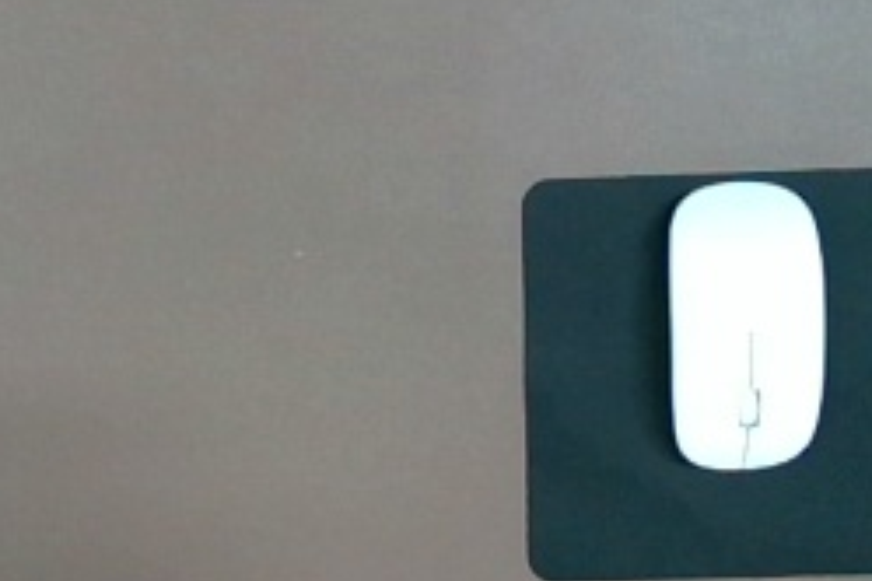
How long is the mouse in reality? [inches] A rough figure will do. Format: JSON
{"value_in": 4}
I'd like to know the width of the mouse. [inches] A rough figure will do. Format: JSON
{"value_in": 2}
